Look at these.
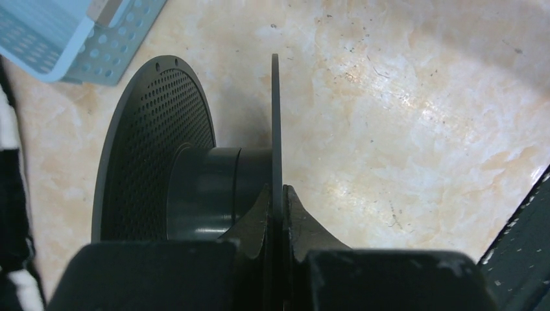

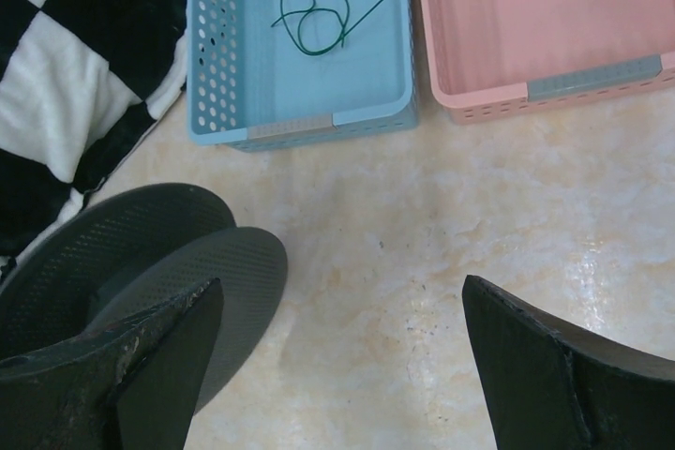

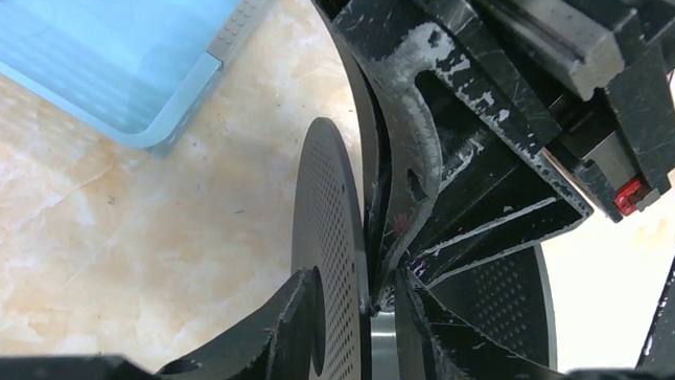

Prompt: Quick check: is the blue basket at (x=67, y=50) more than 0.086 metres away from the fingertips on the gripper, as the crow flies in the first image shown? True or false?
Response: True

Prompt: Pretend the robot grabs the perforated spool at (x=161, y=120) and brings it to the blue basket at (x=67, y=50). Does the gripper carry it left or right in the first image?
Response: left

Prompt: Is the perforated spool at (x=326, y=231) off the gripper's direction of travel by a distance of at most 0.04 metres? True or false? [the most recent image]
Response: True

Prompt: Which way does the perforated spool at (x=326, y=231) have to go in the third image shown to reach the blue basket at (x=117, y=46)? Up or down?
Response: up

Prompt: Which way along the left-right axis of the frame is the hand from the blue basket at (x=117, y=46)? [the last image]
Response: right

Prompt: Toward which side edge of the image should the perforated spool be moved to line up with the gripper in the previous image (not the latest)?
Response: right

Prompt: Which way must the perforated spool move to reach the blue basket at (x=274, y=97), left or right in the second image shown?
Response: right

